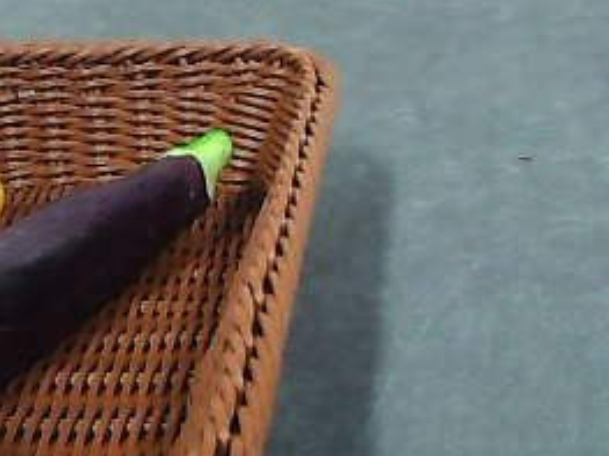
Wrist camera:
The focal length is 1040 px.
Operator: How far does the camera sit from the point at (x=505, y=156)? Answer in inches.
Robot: Around 19.3 inches
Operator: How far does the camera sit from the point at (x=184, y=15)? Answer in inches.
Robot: Around 27.0 inches
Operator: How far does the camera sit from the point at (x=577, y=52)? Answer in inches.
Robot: Around 23.9 inches
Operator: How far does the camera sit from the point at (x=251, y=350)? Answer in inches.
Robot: Around 10.2 inches
